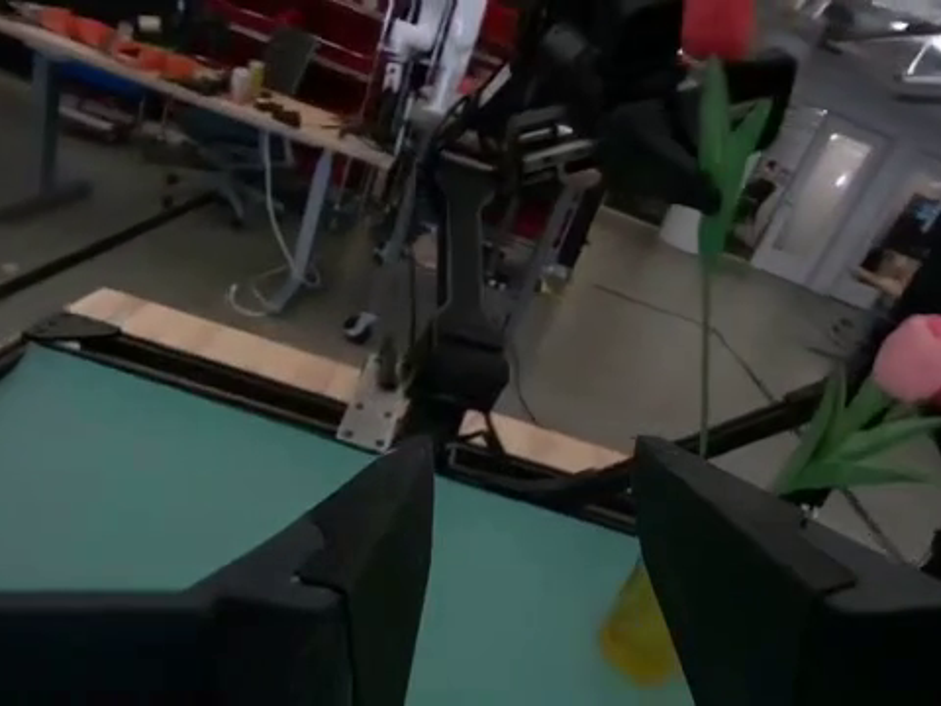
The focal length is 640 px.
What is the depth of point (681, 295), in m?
5.154
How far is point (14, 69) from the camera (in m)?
4.276
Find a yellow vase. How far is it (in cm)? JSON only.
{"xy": [638, 646], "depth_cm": 47.9}
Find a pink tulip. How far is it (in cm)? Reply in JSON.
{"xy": [916, 359], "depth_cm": 33.3}
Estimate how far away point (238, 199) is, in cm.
345.1
